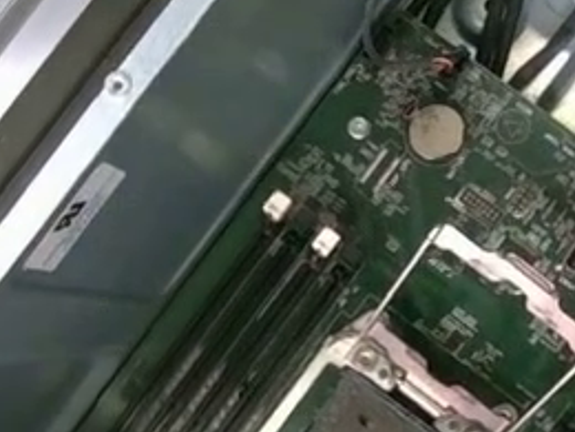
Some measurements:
**Question:** Is it more than 0.4 m from the camera to the cpu cover at <516, 284>?
**Answer:** no

**Question:** Can you tell if the surface at <40, 54> is closer to the camera than the surface at <520, 346>?
**Answer:** no

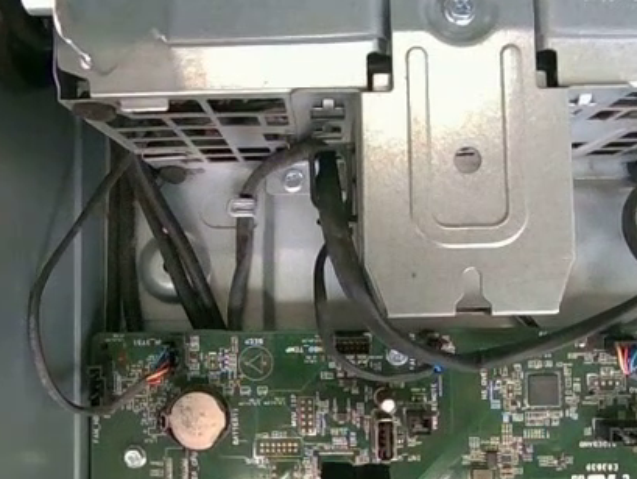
**Question:** Is it more than 0.2 m from the camera to the metal drive cage at <468, 97>?
**Answer:** no

**Question:** Can you tell if the surface at <296, 367> is closer to the camera than the surface at <538, 11>?
**Answer:** no

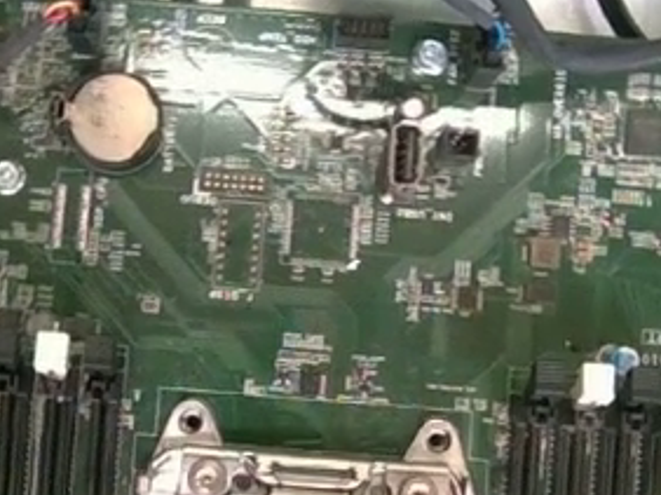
**Question:** Is it more than 0.17 m from the camera to the surface at <481, 465>?
**Answer:** yes

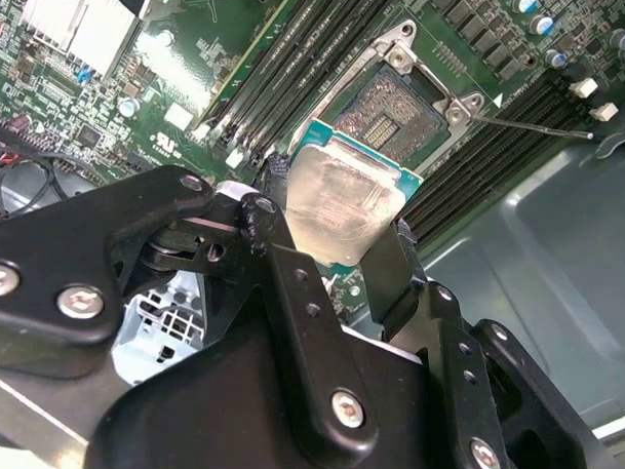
**Question:** Is it more than 0.073 m from the camera to the cpu at <343, 200>?
**Answer:** yes

